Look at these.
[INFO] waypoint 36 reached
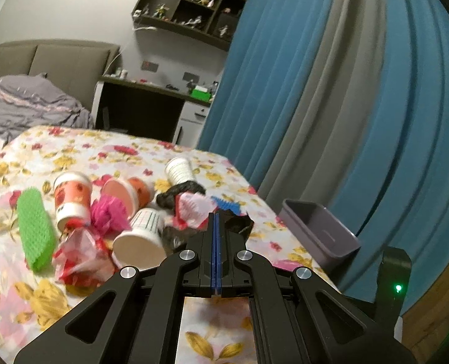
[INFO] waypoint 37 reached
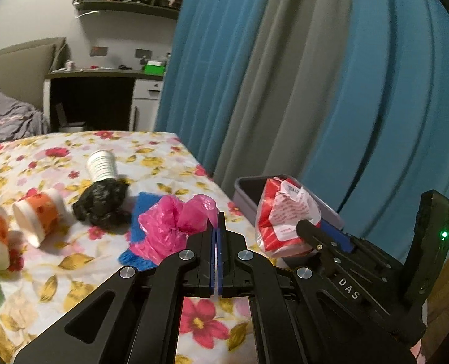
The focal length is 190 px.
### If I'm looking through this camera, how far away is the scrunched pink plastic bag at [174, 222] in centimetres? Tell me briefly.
Close to 14.0 cm.

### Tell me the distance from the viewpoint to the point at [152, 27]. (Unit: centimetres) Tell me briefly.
Approximately 129.0 cm.

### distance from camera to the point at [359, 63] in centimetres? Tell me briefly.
Estimated at 30.7 cm.

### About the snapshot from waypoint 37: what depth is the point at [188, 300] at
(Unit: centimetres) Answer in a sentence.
I'd say 21.0 cm.

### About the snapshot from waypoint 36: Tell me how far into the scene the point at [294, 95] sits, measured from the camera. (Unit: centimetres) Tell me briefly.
About 67.3 cm.

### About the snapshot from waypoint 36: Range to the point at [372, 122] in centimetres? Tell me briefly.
Approximately 46.9 cm.

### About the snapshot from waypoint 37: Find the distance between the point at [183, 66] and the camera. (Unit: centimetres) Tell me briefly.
About 94.9 cm from the camera.

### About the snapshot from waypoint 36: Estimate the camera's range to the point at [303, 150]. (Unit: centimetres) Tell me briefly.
Approximately 65.1 cm.

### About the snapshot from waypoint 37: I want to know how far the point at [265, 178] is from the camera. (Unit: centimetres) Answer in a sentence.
Its depth is about 48.7 cm.

